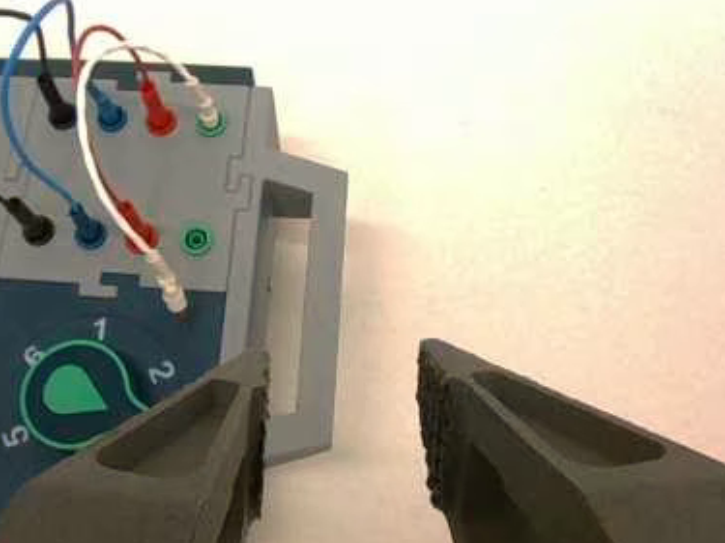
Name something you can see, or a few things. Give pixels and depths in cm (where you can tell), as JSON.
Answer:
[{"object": "white wire", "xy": [86, 118]}, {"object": "empty green-ringed socket", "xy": [196, 240], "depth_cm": 34.3}, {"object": "green knob", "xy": [68, 393], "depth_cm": 30.0}]

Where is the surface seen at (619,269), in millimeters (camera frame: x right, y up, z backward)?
(131, 1, -435)

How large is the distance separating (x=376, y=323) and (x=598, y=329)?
4.38 inches

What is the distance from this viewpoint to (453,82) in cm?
47.0

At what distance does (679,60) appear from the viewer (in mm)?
478

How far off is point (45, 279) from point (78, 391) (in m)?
0.06

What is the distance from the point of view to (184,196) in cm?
35.0

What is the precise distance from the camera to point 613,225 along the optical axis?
1.454 ft

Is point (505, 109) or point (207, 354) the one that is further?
point (505, 109)

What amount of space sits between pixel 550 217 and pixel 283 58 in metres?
0.18

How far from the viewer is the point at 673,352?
42.2 cm

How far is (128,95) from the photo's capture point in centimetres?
36.6

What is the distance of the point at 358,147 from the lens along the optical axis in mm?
456

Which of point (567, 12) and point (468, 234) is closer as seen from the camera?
point (468, 234)

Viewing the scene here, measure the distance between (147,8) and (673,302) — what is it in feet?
1.11

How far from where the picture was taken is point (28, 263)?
338 mm

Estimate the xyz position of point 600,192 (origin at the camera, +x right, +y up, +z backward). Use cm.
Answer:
(12.6, 4.3, -44.9)
